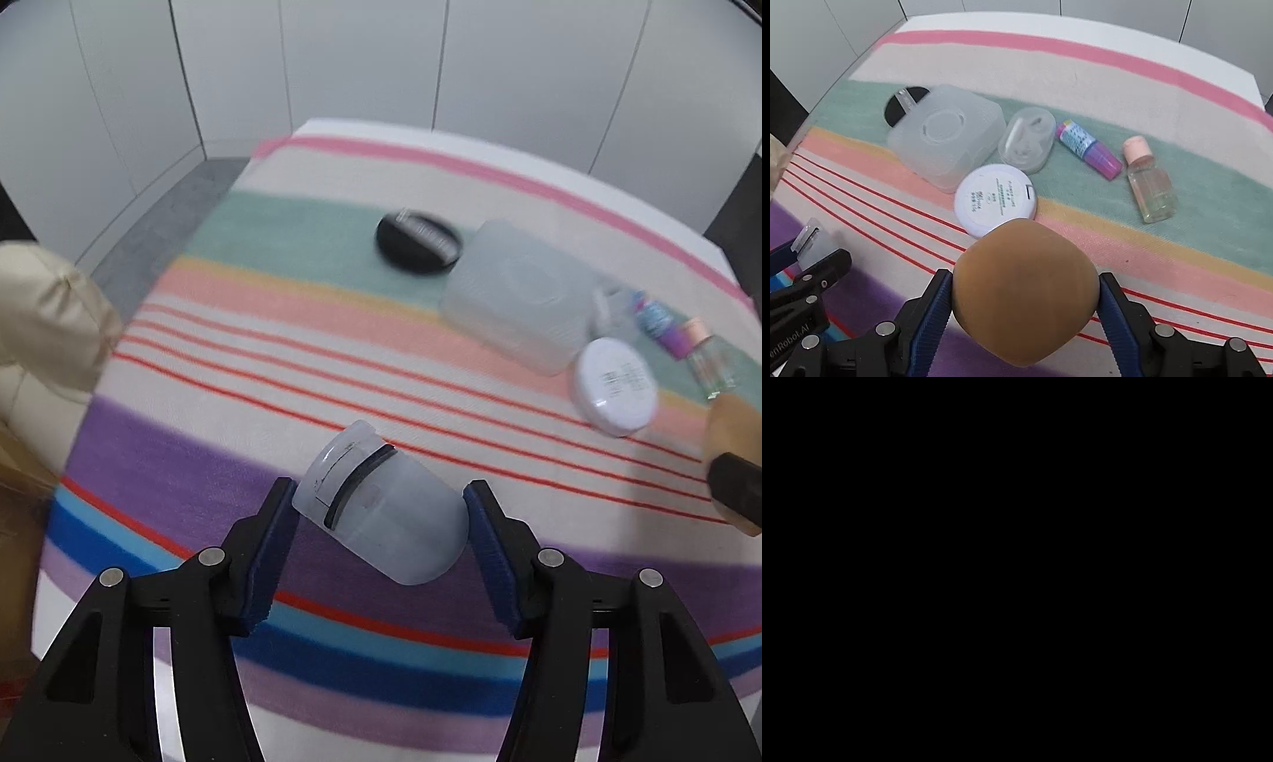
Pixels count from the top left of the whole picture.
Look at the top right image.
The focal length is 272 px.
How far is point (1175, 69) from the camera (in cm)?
24.0
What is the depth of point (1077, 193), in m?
0.195
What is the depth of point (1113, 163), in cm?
18.7
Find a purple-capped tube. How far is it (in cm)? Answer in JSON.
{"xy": [1089, 146], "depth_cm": 19.0}
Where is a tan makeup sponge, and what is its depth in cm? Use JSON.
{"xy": [1025, 294], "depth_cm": 10.2}
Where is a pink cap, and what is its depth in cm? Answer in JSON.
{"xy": [1137, 149], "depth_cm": 18.1}
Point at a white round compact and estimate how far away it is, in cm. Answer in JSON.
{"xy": [994, 199], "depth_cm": 18.2}
